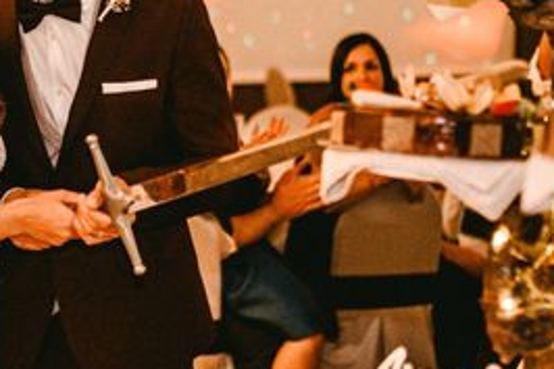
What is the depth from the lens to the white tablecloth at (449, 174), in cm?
195.6
